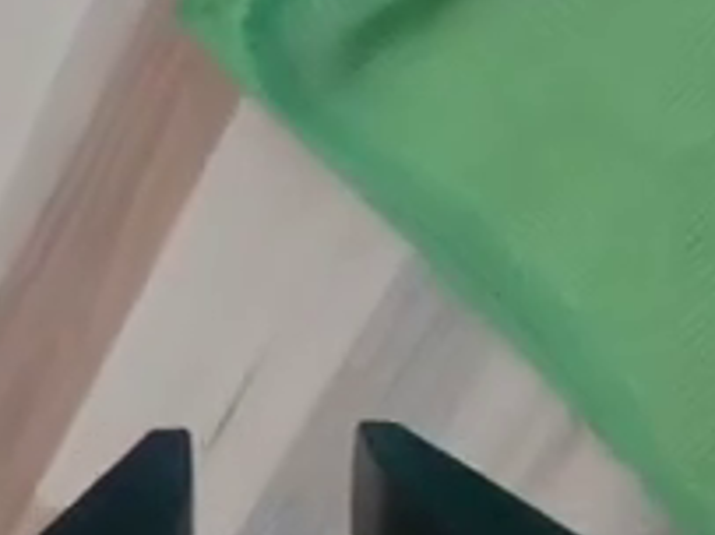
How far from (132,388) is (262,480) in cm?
3.4

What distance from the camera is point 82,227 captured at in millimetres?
229

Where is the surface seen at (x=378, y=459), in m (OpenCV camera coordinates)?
(0.001, 0.016, 0.099)

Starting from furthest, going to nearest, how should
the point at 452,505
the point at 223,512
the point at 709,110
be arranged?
the point at 223,512, the point at 709,110, the point at 452,505

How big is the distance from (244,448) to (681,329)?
8.0cm

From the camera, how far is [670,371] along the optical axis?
0.176 metres

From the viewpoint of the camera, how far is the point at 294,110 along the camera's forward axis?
0.674ft

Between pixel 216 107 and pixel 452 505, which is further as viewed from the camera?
pixel 216 107

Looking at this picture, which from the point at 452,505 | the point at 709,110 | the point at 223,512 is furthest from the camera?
the point at 223,512

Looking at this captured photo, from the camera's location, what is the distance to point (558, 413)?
0.183m

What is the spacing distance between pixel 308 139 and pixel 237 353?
0.042m

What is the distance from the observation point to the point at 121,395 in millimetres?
224

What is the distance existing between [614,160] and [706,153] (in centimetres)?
1.3

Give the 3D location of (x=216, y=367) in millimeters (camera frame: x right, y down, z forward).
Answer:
(-27, 19, 213)

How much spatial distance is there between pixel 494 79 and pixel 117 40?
0.261ft

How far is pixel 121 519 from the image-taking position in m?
0.082

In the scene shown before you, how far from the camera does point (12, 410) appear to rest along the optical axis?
0.782ft

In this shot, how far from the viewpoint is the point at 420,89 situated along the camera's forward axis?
19.4 cm

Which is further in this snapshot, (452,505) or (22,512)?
(22,512)

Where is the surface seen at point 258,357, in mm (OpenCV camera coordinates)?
(-19, 16, 209)

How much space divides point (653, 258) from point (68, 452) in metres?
0.123

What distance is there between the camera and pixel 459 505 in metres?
0.088
